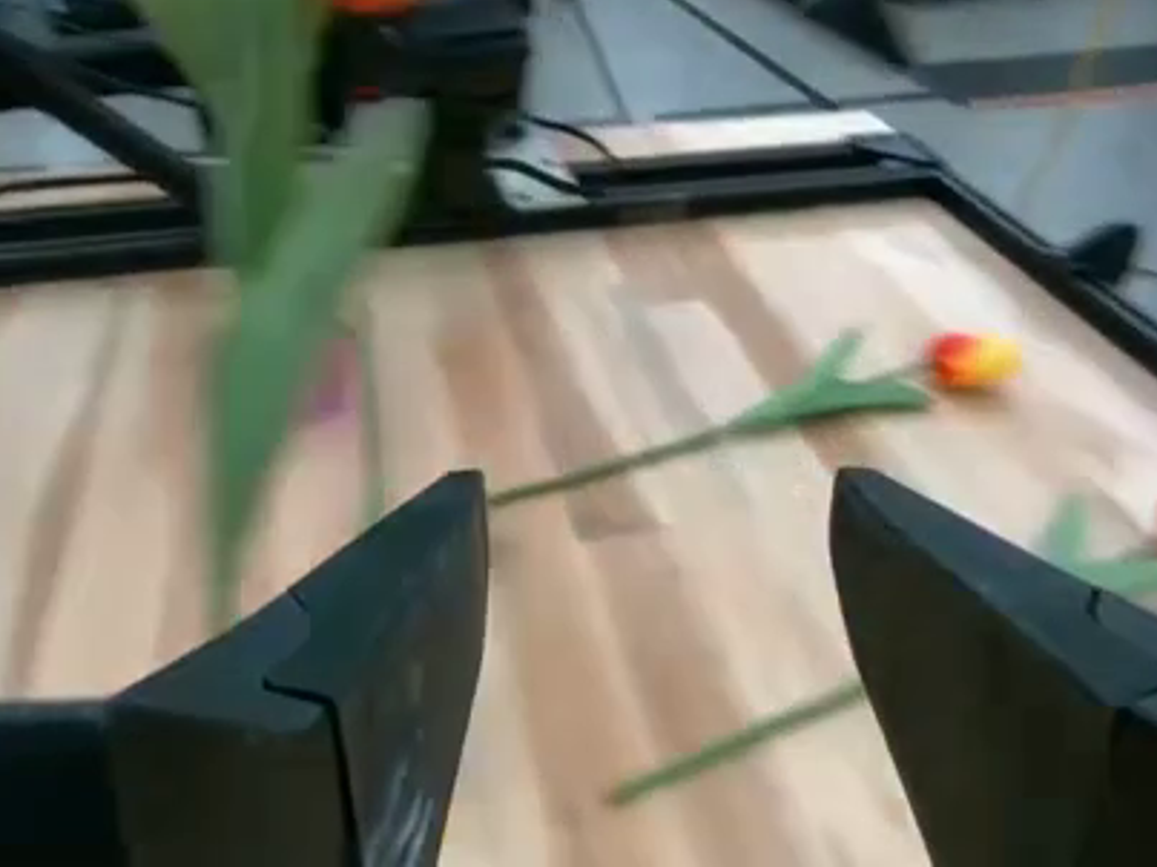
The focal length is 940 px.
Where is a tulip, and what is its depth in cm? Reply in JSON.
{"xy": [974, 360], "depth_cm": 51.6}
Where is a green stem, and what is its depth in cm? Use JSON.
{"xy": [822, 707], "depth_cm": 35.4}
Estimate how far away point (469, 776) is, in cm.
32.8
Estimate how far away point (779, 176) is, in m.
0.713
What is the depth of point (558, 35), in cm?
397.4
